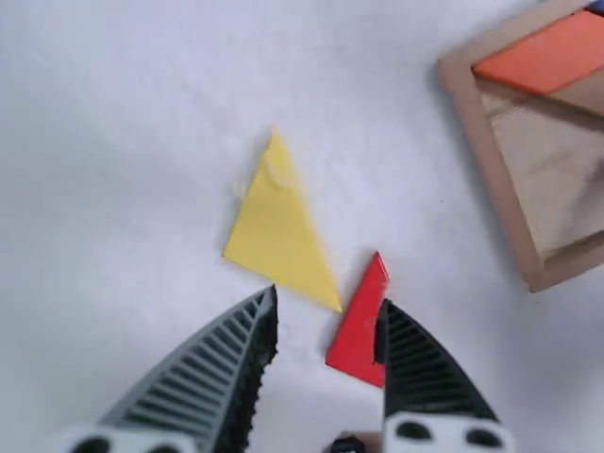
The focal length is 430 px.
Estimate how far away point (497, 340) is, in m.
0.228
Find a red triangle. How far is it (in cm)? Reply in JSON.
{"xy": [351, 349], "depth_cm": 22.6}
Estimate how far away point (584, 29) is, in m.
0.163
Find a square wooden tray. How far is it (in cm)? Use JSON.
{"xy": [544, 268], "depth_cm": 20.1}
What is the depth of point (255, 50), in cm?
18.4
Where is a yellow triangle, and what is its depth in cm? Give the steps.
Location: (274, 241)
Opposite edges: (224, 251), (309, 220)
Size in the image = √((309 - 224)² + (251 - 220)²) = 90 px
Actual size ≈ 4.6 cm
Distance = focal length · actual size / size in the image = 430 · 4.6 / 90 = 22.0 cm
